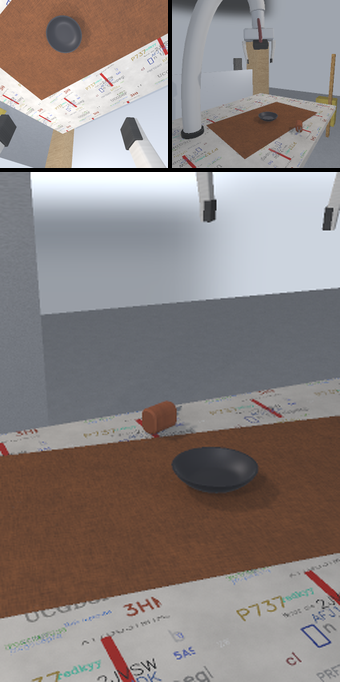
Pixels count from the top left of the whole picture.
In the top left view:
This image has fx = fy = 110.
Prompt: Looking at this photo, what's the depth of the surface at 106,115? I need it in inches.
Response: 28.2

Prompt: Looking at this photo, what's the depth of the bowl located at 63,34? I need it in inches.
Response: 13.1

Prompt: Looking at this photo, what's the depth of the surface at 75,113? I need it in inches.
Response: 22.9

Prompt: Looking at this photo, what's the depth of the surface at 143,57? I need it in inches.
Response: 15.3

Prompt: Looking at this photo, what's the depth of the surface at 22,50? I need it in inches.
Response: 14.5

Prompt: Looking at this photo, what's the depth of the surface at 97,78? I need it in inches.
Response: 17.4

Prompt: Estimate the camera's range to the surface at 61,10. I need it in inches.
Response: 11.8

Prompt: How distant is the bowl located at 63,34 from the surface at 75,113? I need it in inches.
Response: 15.4

